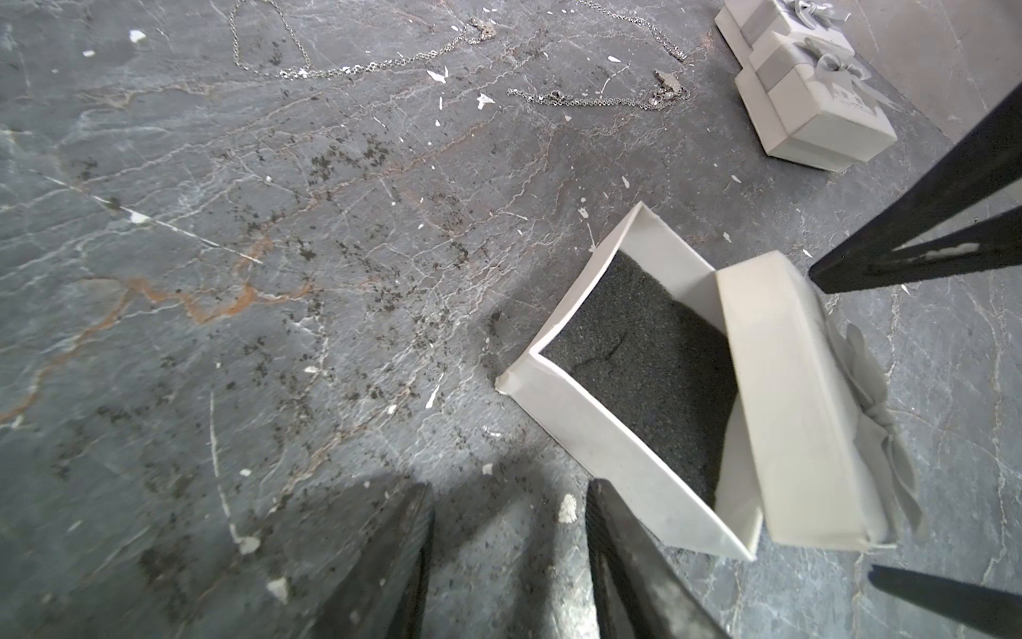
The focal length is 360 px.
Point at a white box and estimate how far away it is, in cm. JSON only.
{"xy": [828, 114], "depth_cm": 21.2}
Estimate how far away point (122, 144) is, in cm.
11.4
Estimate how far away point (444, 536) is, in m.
0.10
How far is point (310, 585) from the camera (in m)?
0.08
